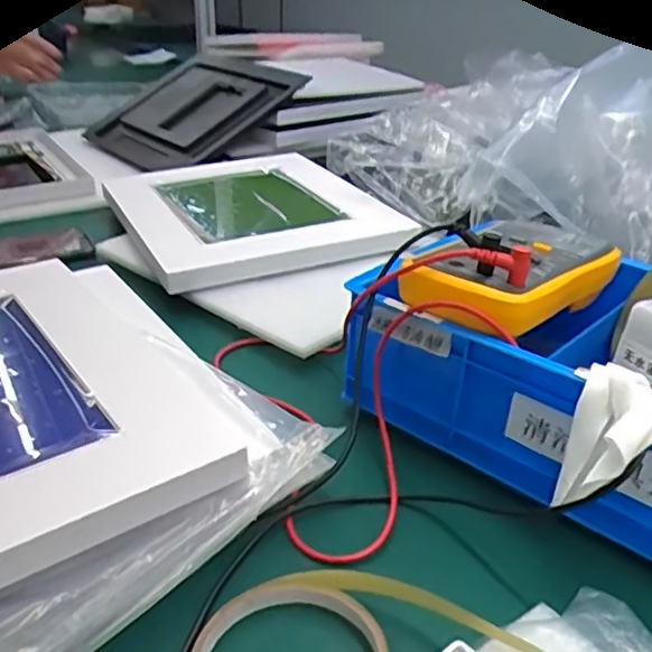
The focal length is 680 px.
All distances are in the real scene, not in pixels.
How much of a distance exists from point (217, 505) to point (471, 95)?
722 millimetres

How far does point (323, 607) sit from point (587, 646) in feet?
0.388

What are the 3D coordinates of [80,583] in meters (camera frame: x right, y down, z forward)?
(-0.108, 0.113, 0.299)

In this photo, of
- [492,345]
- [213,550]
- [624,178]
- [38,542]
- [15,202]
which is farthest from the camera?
[15,202]

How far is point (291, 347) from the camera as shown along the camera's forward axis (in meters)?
0.515

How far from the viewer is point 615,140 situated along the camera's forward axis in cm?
55.7

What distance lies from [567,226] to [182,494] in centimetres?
34.9

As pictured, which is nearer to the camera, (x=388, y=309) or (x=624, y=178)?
(x=388, y=309)

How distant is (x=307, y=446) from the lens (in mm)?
374

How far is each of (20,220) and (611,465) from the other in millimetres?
677

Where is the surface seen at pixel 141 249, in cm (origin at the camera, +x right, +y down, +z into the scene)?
(-17.7, -7.4, 65.1)

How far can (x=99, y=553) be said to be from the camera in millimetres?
310

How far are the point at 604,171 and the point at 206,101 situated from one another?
2.103 feet

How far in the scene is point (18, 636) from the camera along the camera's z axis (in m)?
0.275

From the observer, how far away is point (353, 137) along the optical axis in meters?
0.850

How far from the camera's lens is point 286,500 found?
36.2cm

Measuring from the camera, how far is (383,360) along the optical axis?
0.428 m

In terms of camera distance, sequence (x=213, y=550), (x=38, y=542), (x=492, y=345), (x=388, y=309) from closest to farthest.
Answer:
(x=38, y=542) → (x=213, y=550) → (x=492, y=345) → (x=388, y=309)

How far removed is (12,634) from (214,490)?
108 mm

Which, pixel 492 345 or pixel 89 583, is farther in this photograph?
pixel 492 345

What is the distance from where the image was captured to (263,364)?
51.8 cm

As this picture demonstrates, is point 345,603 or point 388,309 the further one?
point 388,309

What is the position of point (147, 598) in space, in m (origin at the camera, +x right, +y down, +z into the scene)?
(-0.079, 0.121, 0.300)
